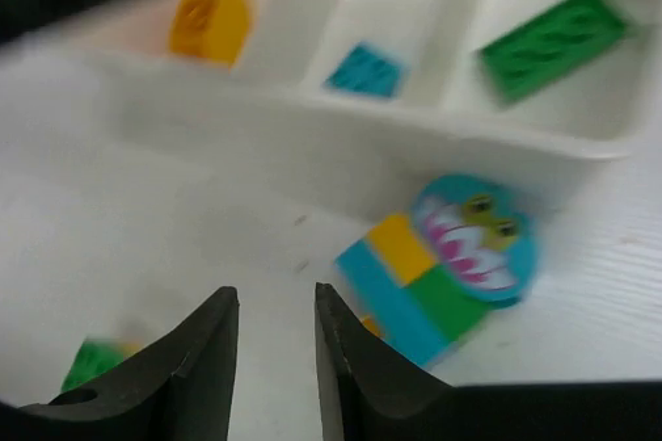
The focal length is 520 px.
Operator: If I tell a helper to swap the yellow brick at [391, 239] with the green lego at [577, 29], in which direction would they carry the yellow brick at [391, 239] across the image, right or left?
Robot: right
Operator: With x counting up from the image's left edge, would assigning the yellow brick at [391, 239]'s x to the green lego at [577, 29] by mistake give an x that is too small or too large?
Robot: too small
